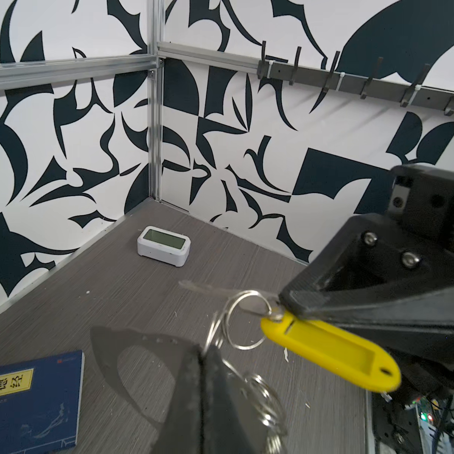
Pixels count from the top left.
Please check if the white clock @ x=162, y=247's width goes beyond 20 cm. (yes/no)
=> No
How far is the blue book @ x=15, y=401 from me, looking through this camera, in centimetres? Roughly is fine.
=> I'd estimate 40 cm.
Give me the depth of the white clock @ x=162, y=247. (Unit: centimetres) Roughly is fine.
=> The white clock @ x=162, y=247 sits about 67 cm away.
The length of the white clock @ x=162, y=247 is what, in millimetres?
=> Maybe 145 mm.
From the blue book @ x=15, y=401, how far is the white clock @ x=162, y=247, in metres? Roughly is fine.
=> Best guess: 0.39 m.
